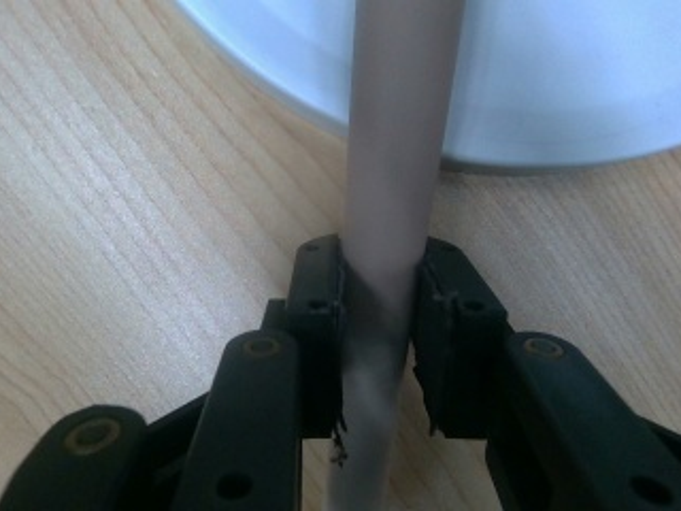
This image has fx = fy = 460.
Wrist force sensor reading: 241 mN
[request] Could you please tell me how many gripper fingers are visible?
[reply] Two
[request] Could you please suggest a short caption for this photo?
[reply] Gripper holding a pale rod
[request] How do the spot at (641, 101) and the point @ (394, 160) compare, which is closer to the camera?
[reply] the point @ (394, 160)
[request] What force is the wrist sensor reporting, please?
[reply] 241 mN
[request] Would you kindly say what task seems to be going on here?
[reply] The gripper seems to be grasping a pale, rod-like object over a wooden surface.
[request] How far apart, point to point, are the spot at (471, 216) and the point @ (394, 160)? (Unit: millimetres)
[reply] 49 mm
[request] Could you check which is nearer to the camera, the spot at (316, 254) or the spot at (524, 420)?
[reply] the spot at (524, 420)
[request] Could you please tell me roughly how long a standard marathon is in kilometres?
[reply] About 42 kilometres
